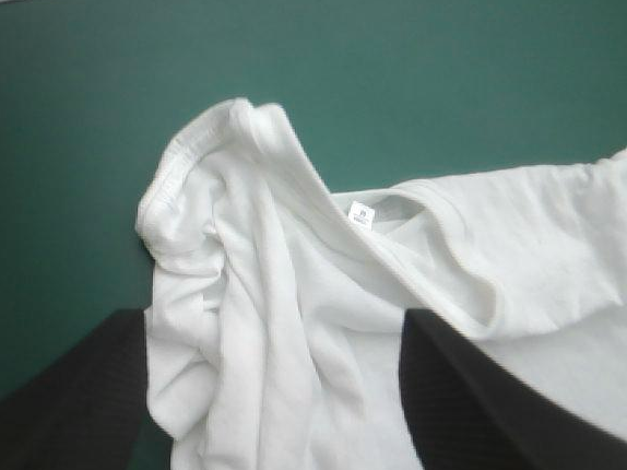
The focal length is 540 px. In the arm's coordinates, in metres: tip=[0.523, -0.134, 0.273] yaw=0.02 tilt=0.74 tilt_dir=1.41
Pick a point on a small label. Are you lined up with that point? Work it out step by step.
Small label: at (363, 215)
Going straight down, the gripper lands at: (227, 382)
Offset right in the picture ~ 0.082 m
Offset up in the picture ~ 0.094 m
Picture right, in the arm's axes = (cos(yaw), sin(yaw)) = (cos(0.02), sin(0.02)) = (1.000, 0.020)
Picture up, in the arm's axes = (-sin(yaw), cos(yaw)) = (-0.020, 1.000)
Move = offset right * picture right + offset up * picture up = 0.082 * (1.000, 0.020) + 0.094 * (-0.020, 1.000) = (0.080, 0.096) m
Target = tip + move = (0.523, -0.134) + (0.080, 0.096) = (0.603, -0.038) m
Length of the move = sqrt(0.080**2 + 0.096**2) = 0.125 m
Lined up (within 0.02 m)? 0.125 >= 0.02, so no
